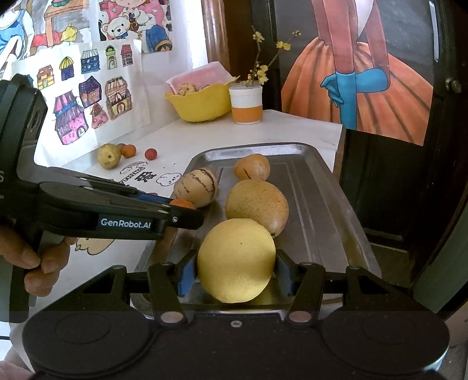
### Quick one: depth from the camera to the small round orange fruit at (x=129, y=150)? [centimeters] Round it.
about 43 cm

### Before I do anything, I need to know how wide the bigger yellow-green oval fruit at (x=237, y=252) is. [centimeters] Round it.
about 4 cm

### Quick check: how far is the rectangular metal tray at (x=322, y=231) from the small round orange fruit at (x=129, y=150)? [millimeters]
about 418 mm

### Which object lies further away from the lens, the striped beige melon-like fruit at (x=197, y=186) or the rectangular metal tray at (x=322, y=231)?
the striped beige melon-like fruit

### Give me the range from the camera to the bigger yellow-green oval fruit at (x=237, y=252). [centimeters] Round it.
about 12 cm

